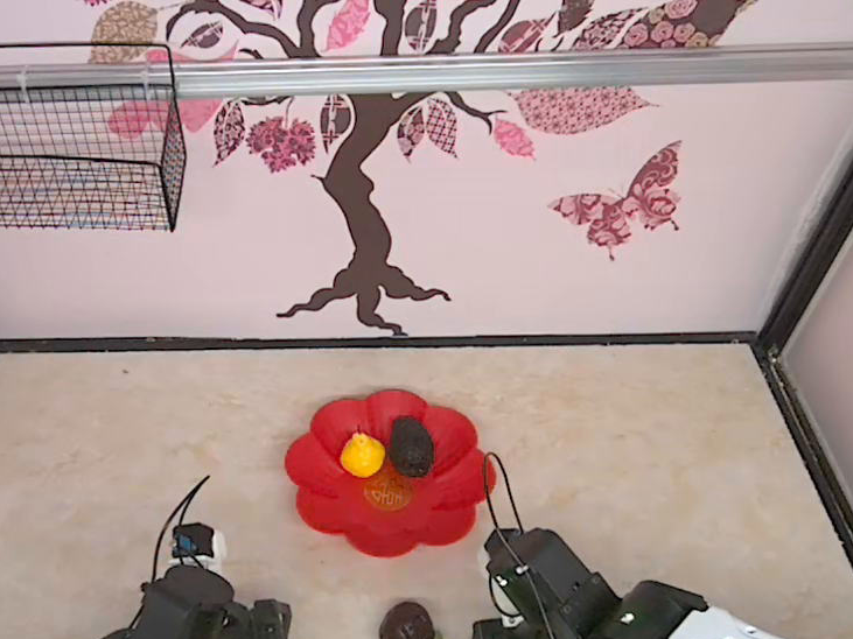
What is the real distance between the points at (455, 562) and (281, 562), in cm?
20.6
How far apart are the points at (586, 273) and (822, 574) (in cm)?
48.8
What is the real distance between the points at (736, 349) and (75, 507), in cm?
96.4
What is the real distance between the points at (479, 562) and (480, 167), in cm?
49.7
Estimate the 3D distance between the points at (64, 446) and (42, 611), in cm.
24.6
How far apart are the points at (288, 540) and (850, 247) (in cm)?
82.7
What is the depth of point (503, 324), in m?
1.27
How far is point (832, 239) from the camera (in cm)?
111.1
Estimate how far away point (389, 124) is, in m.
1.03
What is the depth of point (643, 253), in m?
1.18
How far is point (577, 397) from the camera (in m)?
1.18
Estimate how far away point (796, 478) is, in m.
1.09
